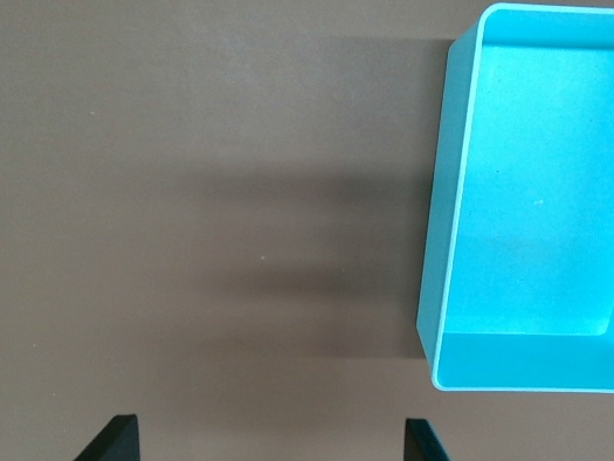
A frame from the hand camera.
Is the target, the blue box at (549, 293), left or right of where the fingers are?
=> right
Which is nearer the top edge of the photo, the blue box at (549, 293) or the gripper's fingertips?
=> the blue box at (549, 293)
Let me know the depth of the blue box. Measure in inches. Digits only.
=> 19.8
